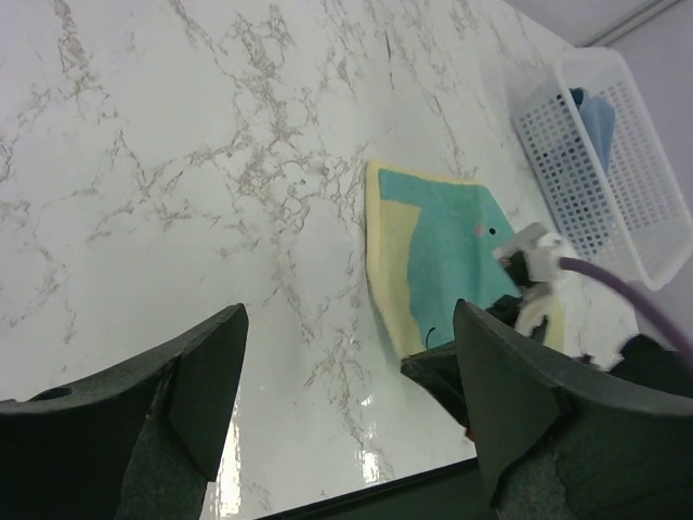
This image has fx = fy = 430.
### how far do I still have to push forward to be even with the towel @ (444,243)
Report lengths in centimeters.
25.4 centimeters

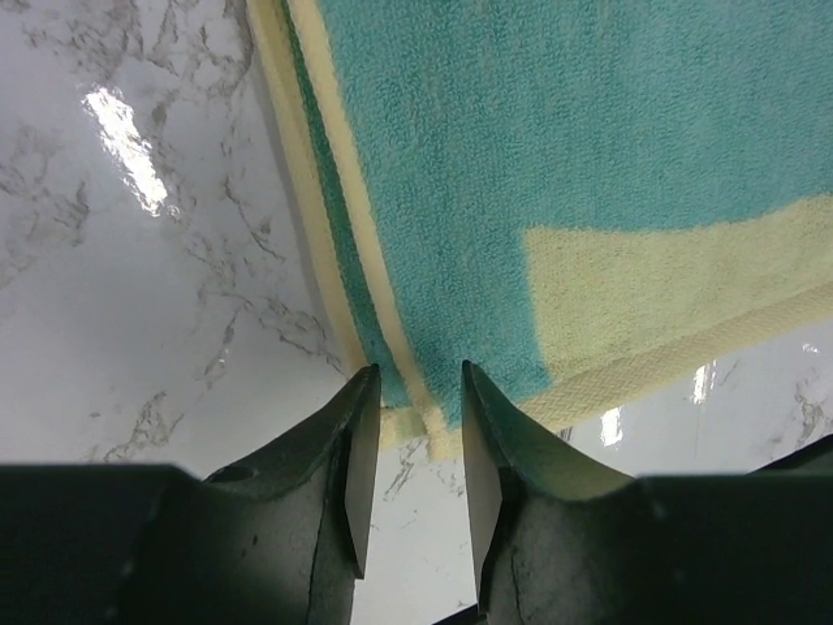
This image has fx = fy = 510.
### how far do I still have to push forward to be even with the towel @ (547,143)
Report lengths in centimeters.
4.0 centimeters

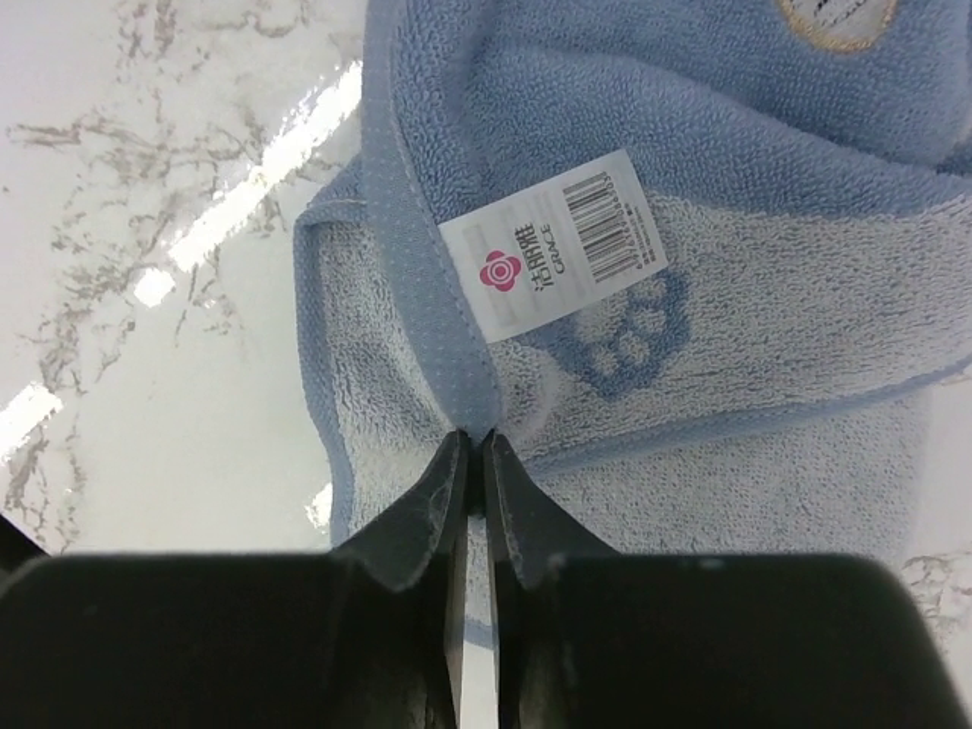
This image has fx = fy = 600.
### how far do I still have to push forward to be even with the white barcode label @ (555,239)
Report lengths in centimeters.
3.5 centimeters

